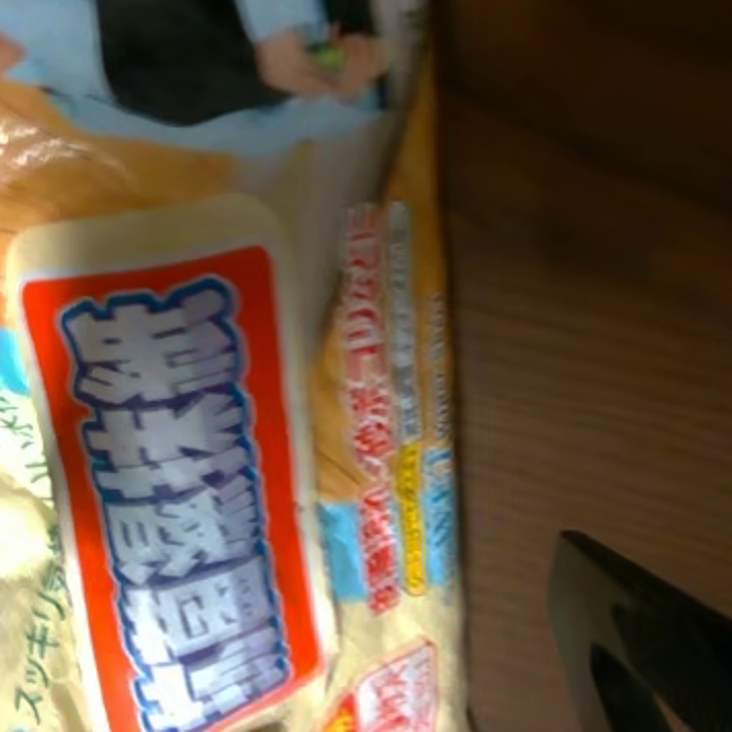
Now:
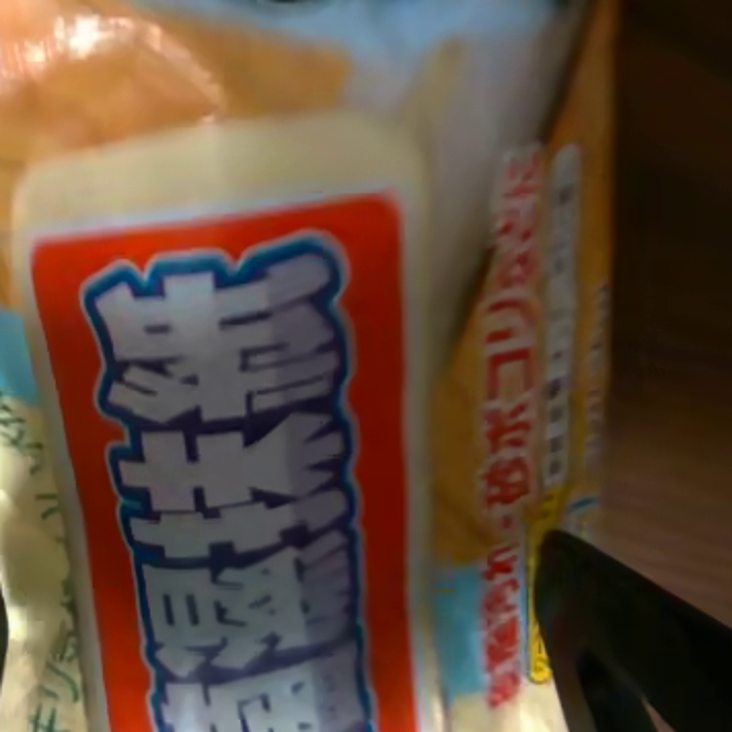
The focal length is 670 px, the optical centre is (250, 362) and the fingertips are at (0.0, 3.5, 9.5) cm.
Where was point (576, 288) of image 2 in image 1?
[414, 301]
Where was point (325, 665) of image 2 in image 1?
[241, 573]
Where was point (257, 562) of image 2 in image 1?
[187, 499]
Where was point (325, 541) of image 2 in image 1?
[236, 484]
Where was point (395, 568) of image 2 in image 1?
[287, 501]
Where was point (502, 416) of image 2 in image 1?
[365, 393]
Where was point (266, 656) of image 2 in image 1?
[198, 568]
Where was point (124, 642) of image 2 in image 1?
[95, 565]
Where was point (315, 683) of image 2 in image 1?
[235, 587]
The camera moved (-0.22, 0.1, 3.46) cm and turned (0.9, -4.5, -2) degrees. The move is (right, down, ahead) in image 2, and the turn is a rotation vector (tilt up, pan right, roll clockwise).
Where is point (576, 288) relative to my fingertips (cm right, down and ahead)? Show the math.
Same point in image 1: (414, 301)
Lens distortion: small
Corrected for the turn = (414, 301) rotated by (-0.9, 4.5, 2) degrees = (473, 317)
Parallax in x = 473 − 576 = -103 px
Pixels from centre = 473 − 250 = 223 px
Depth = (focal length × move right − pixels from centre × move ahead) ÷ parallax = (670 × (-0.22) − 223 × 3.46) ÷ (-103) = (-147.4 − 771.58) ÷ (-103) = -918.98 ÷ (-103) = 8.9 cm
Right of the camera = (x − centre x) × depth ÷ focal length = (576 − 250) × 8.9 ÷ 670 = 4.3 cm
Down from the camera = (y − centre y) × depth ÷ focal length = (288 − 362) × 8.9 ÷ 670 = -1.0 cm
From the fingertips = (right, down, depth) − fingertips = (4.3, -1.0, 8.9) − (0.0, 3.5, 9.5) = (4.3, -4.5, -0.6) cm
Between the fingers? no
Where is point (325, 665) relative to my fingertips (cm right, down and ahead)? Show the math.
Same point in image 1: (241, 573)
Lens distortion: small
Corrected for the turn = (241, 573) rotated by (-0.9, 4.5, 2) degrees = (286, 585)
Parallax in y = 585 − 665 = -80 px
Pixels from centre = 585 − 362 = 223 px
Depth = (focal length × move down − pixels from centre × move ahead) ÷ parallax = (670 × 0.1 − 223 × 3.46) ÷ (-80) = (67 − 771.58) ÷ (-80) = -704.58 ÷ (-80) = 8.8 cm
Right of the camera = (x − centre x) × depth ÷ focal length = (325 − 250) × 8.8 ÷ 670 = 1.0 cm
Down from the camera = (y − centre y) × depth ÷ focal length = (665 − 362) × 8.8 ÷ 670 = 4.0 cm
From the fingertips = (right, down, depth) − fingertips = (1.0, 4.0, 8.8) − (0.0, 3.5, 9.5) = (1.0, 0.5, -0.7) cm
Between the fingers? yes
